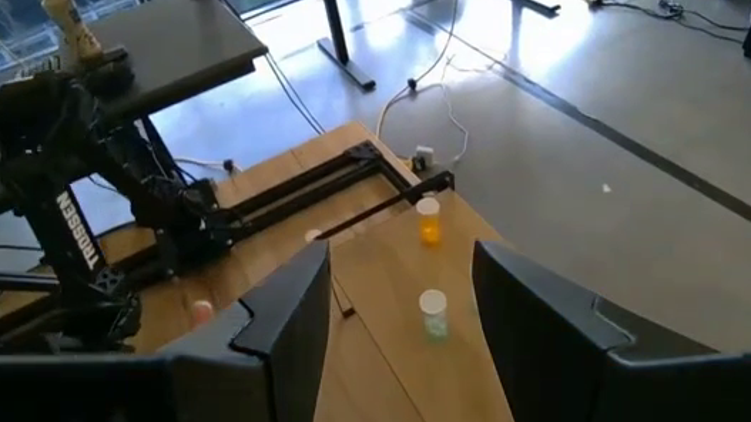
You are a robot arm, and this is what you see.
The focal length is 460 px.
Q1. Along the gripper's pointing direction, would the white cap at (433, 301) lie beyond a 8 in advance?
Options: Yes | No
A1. Yes

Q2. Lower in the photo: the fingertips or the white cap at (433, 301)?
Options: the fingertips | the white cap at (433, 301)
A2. the white cap at (433, 301)

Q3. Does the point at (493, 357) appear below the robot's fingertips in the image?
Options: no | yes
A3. yes

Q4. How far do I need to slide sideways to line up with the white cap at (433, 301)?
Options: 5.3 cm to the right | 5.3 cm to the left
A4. 5.3 cm to the right

